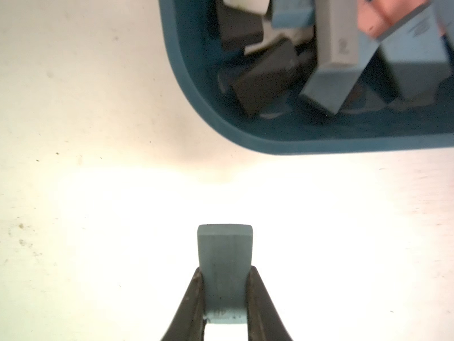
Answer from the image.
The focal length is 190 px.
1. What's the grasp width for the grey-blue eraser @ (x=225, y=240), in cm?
Roughly 2.1 centimetres
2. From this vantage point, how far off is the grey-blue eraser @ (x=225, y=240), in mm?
Roughly 82 millimetres
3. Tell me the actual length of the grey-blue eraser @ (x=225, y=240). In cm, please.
Roughly 4.4 centimetres
